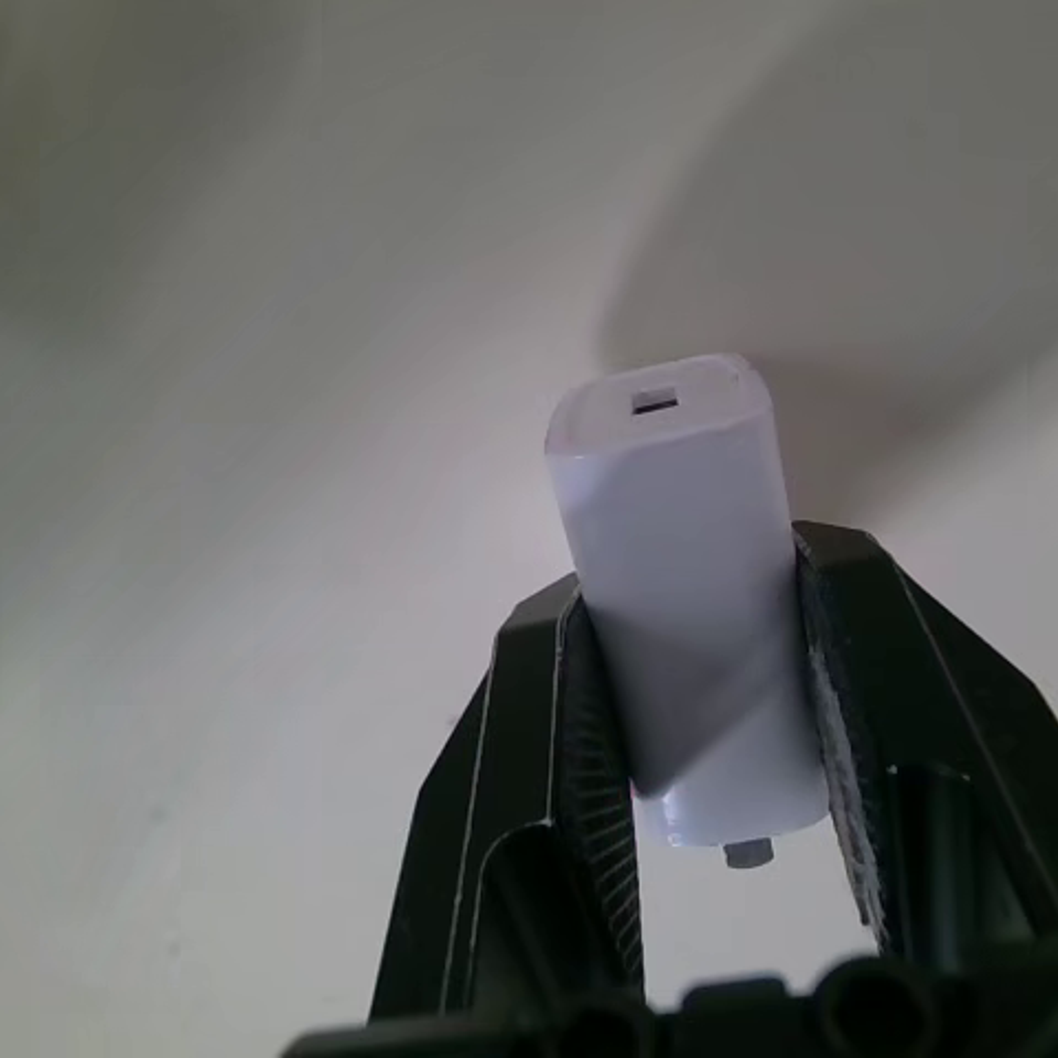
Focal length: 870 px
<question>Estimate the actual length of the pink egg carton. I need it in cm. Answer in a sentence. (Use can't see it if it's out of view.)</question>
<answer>can't see it</answer>
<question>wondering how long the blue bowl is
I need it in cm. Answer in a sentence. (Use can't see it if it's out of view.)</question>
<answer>can't see it</answer>
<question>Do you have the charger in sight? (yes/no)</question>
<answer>Yes.</answer>
